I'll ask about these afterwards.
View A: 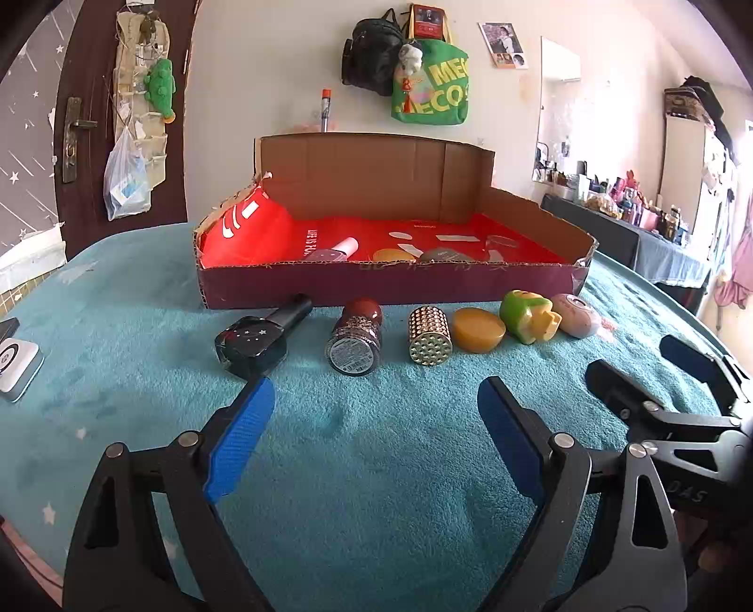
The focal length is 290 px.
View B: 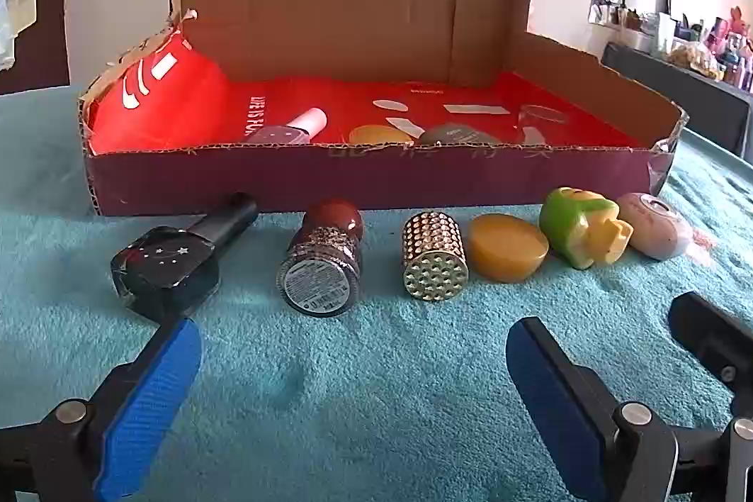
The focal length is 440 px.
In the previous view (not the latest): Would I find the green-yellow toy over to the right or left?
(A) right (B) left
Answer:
(A)
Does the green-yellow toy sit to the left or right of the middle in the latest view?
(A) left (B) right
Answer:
(B)
